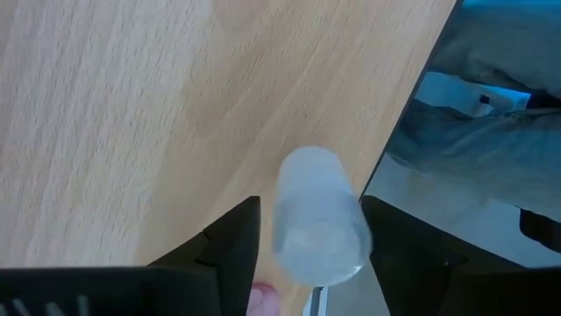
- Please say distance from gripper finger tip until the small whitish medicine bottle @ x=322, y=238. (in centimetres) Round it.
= 2
